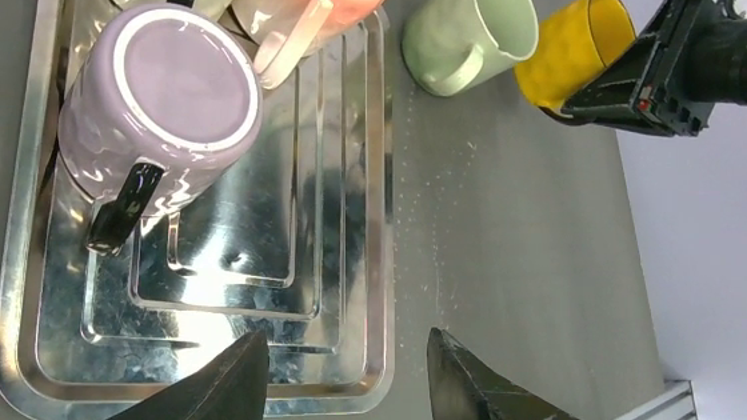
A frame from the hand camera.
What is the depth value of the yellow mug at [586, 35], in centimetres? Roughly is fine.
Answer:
44 cm
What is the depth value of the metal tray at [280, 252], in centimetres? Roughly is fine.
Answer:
36 cm
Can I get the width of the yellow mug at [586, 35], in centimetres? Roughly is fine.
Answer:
7 cm
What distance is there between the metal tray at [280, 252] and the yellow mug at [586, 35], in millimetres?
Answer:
326 mm
